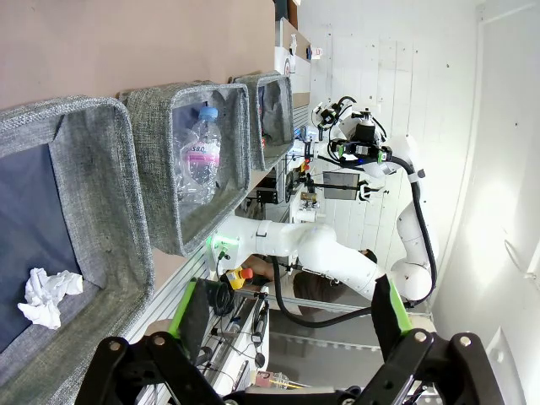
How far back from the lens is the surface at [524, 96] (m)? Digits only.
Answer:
1.780
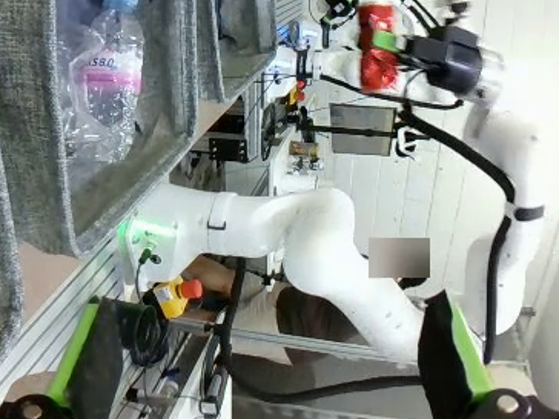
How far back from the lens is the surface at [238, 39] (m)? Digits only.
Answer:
0.917
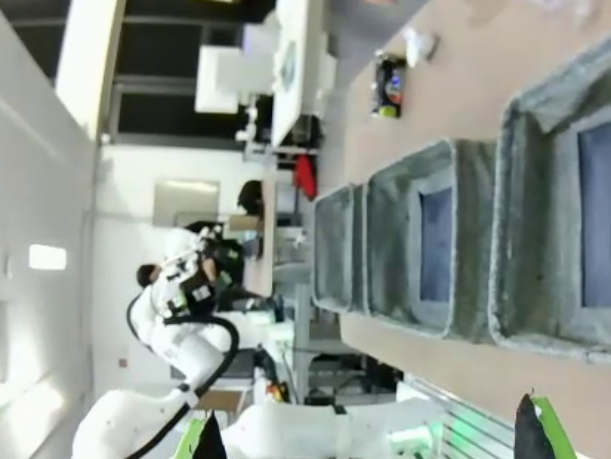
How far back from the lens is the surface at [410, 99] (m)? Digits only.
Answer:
0.875
